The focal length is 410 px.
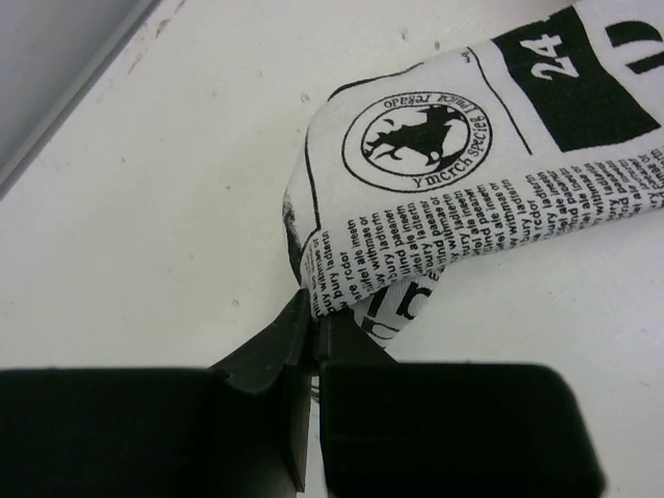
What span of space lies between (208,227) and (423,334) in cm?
19.9

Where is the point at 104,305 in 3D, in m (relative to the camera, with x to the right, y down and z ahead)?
(-0.214, 0.049, 0.372)

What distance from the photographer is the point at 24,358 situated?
39.5 cm

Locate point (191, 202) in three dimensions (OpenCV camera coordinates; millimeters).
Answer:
(-124, -43, 348)

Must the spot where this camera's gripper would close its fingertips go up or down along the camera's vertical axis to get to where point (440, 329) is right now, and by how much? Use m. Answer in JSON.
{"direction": "down", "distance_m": 0.041}

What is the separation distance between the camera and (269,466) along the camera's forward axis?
6.8 centimetres

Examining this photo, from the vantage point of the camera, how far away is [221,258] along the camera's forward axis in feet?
1.127

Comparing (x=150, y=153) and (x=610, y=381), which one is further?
(x=150, y=153)

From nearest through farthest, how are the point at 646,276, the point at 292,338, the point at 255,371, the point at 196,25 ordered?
1. the point at 255,371
2. the point at 292,338
3. the point at 646,276
4. the point at 196,25

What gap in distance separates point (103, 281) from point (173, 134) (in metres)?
0.152

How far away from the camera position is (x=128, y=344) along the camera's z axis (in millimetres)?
367

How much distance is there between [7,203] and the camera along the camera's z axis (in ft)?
1.288

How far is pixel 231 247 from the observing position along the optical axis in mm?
341

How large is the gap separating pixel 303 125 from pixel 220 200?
0.310 feet

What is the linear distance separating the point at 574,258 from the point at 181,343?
321 millimetres

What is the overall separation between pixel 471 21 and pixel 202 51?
21.8 centimetres

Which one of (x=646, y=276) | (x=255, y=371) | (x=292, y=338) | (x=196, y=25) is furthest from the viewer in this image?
(x=196, y=25)

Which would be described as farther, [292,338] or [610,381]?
[610,381]

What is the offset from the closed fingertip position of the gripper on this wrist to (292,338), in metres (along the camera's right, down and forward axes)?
(-0.005, 0.005, -0.051)

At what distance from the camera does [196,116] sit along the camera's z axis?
345mm

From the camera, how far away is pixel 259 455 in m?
0.062

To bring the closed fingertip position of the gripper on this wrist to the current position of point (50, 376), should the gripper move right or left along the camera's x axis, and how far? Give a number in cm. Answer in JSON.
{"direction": "left", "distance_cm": 1.8}

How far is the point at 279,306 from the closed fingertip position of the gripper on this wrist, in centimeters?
19.0

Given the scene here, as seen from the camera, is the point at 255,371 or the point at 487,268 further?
the point at 487,268

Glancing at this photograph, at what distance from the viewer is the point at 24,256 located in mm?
390

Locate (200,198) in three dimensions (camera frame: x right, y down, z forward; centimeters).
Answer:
(-11.5, -4.6, 34.6)
